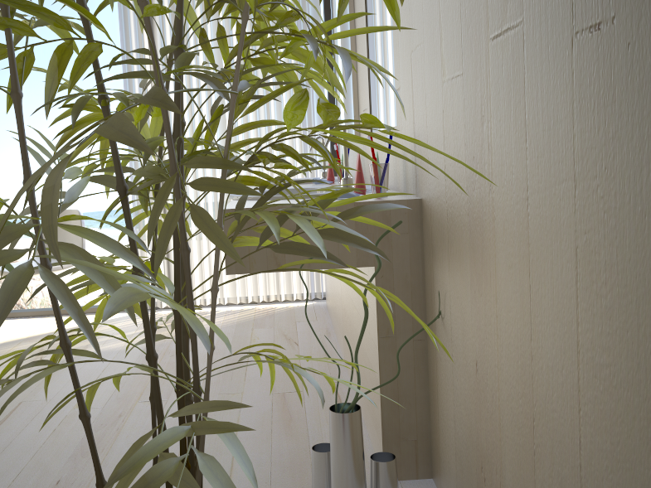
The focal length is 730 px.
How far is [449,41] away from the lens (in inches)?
61.3

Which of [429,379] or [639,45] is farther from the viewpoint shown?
[429,379]

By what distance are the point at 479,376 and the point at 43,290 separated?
14064mm

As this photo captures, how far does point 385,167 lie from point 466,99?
63 centimetres

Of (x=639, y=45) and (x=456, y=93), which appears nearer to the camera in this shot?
(x=639, y=45)

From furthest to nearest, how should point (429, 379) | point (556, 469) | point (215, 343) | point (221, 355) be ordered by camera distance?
point (215, 343)
point (221, 355)
point (429, 379)
point (556, 469)

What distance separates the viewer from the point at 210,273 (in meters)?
4.44

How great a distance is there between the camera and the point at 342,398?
2.74 metres

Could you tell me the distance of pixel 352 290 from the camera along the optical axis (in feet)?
8.67

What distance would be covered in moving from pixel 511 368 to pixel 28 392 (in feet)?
7.68

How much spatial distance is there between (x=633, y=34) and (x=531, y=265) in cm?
44

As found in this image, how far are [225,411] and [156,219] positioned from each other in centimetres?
207

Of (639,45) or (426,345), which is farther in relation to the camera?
(426,345)

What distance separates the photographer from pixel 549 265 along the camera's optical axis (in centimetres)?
105

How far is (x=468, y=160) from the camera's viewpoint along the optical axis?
1.46m

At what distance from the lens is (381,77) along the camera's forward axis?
2594mm

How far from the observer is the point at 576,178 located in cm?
94

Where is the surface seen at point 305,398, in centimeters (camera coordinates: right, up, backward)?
(-7, -58, -276)

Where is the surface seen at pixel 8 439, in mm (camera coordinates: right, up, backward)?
(-1073, -662, -2477)

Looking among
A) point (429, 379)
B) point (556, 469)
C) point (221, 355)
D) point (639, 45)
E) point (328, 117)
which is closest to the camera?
point (328, 117)

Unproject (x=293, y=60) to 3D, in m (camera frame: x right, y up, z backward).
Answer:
(-0.19, 1.10, -4.36)

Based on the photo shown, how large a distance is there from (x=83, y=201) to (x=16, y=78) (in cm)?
1432

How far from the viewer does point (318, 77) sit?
0.97 metres
